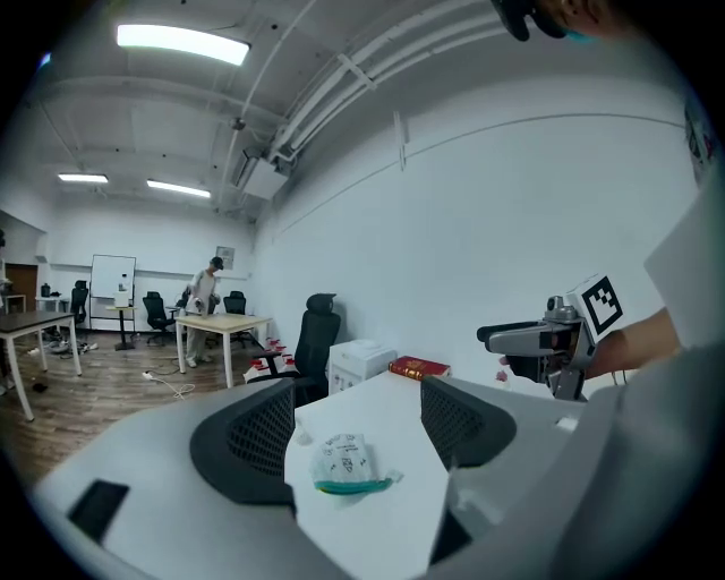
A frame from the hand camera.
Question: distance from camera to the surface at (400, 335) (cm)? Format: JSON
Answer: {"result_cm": 104.3}

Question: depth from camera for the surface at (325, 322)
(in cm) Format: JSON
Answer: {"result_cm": 130.0}

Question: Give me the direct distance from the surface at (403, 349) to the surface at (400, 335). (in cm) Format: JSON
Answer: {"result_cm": 8.7}

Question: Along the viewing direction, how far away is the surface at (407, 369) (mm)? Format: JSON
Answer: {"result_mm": 804}

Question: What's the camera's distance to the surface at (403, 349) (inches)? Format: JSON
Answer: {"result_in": 40.2}

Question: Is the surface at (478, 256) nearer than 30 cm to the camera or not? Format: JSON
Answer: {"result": false}

